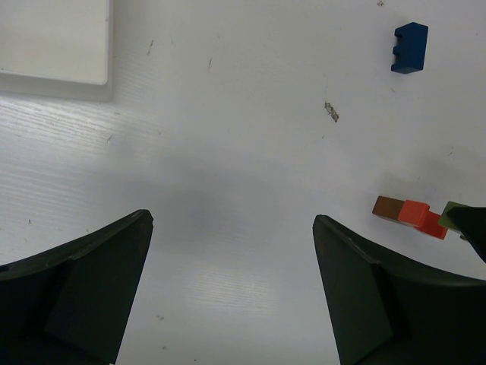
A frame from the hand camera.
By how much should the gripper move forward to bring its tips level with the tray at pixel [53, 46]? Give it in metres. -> approx. 0.190 metres
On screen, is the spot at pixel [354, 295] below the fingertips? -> yes
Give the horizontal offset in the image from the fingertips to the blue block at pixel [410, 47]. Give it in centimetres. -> right 23.3 centimetres
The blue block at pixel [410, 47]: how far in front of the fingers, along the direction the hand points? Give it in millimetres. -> approx. 322 millimetres
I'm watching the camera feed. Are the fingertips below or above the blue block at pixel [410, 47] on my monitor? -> below
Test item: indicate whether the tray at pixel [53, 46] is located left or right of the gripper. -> left
